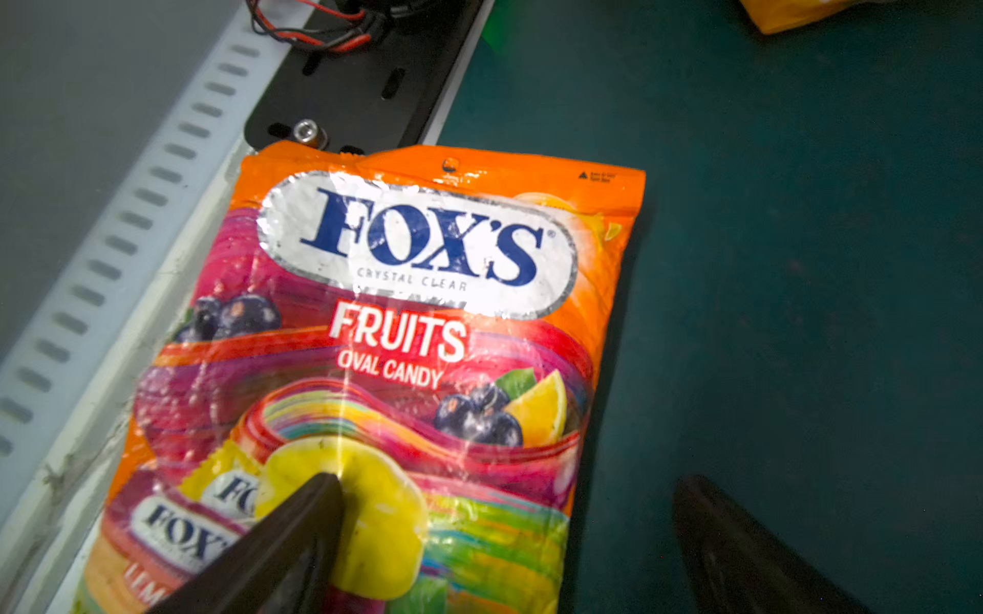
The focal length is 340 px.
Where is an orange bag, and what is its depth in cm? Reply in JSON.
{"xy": [384, 348], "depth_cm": 9.8}
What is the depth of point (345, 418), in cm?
9.3
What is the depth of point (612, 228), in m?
0.109
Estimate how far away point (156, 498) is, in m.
0.090
